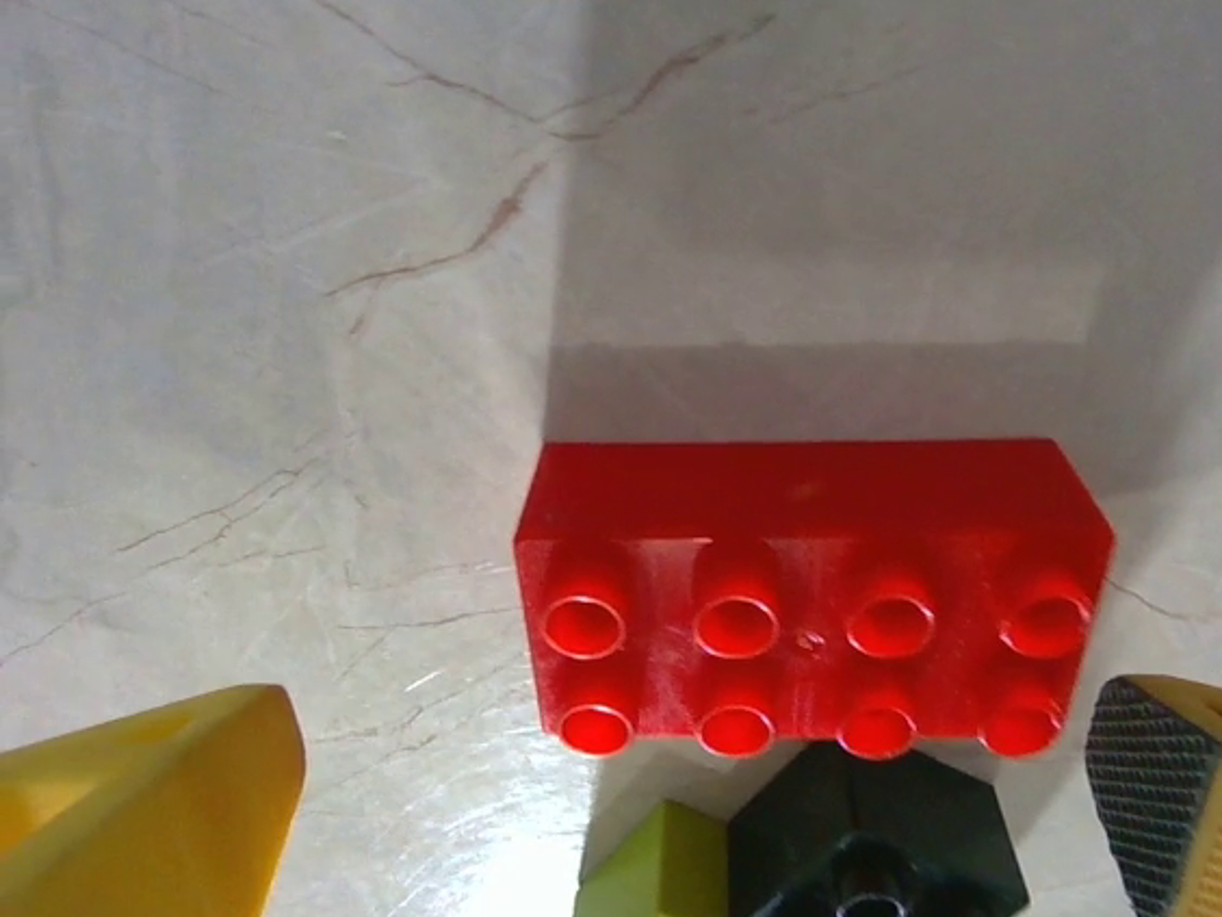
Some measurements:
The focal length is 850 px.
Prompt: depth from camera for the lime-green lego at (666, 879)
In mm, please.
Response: about 129 mm

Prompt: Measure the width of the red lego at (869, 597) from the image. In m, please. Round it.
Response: about 0.03 m

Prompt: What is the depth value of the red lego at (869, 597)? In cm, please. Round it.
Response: about 9 cm

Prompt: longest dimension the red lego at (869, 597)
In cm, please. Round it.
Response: about 6 cm

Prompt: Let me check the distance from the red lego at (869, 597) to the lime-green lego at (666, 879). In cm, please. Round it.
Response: about 7 cm

